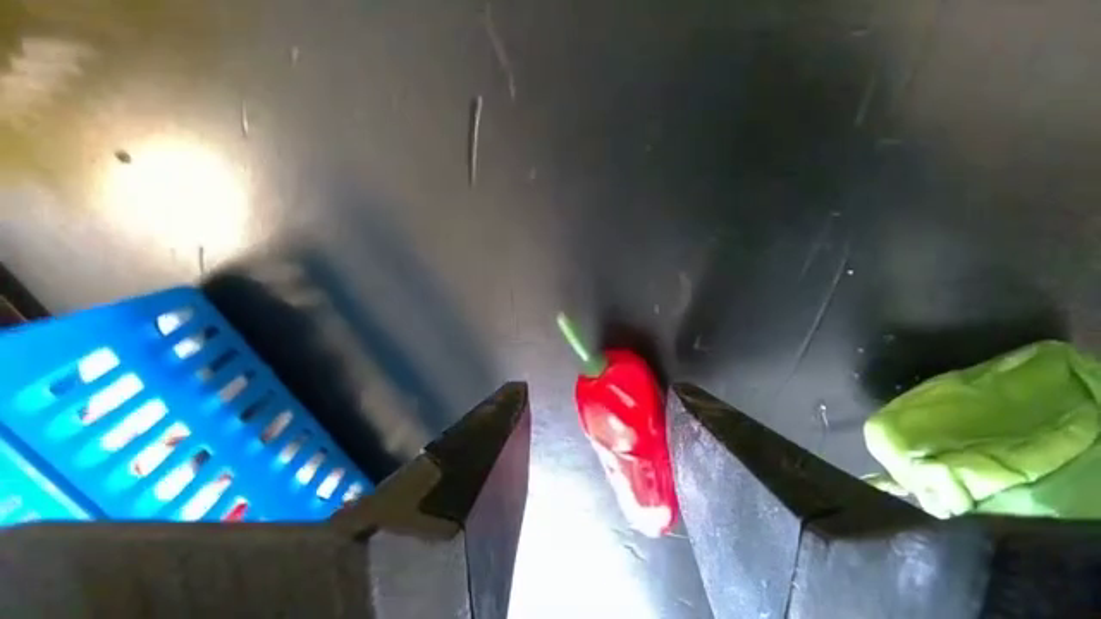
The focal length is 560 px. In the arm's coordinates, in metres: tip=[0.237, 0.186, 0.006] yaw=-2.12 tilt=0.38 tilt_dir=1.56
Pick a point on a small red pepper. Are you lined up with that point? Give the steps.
Small red pepper: at (628, 437)
Spot straight below the gripper: (605, 411)
Gap right in the picture ~ 0.006 m
Gap up in the picture ~ -0.004 m
Picture right, in the arm's axes = (cos(yaw), sin(yaw)) = (cos(-2.12), sin(-2.12)) = (-0.522, -0.853)
Picture up, in the arm's axes = (-sin(yaw), cos(yaw)) = (0.853, -0.522)
Move = gap right * picture right + gap up * picture up = 0.006 * (-0.522, -0.853) + (-0.004) * (0.853, -0.522) = (-0.007, -0.003) m
Target = tip + move = (0.237, 0.186) + (-0.007, -0.003) = (0.230, 0.183) m
Length of the move = sqrt((-0.007)**2 + (-0.003)**2) = 0.008 m
Lined up (within 0.02 m)? 0.008 < 0.02, so yes
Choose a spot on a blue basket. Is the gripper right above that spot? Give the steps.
Blue basket: at (147, 422)
Spot straight below the gripper: (605, 411)
Gap right in the picture ~ -0.096 m
Gap up in the picture ~ -0.010 m
Picture right, in the arm's axes = (cos(yaw), sin(yaw)) = (cos(-2.12), sin(-2.12)) = (-0.522, -0.853)
Picture up, in the arm's axes = (-sin(yaw), cos(yaw)) = (0.853, -0.522)
Move = gap right * picture right + gap up * picture up = -0.096 * (-0.522, -0.853) + (-0.010) * (0.853, -0.522) = (0.042, 0.087) m
Target = tip + move = (0.237, 0.186) + (0.042, 0.087) = (0.279, 0.273) m
Length of the move = sqrt(0.042**2 + 0.087**2) = 0.097 m
Lined up (within 0.02 m)? 0.097 >= 0.02, so no
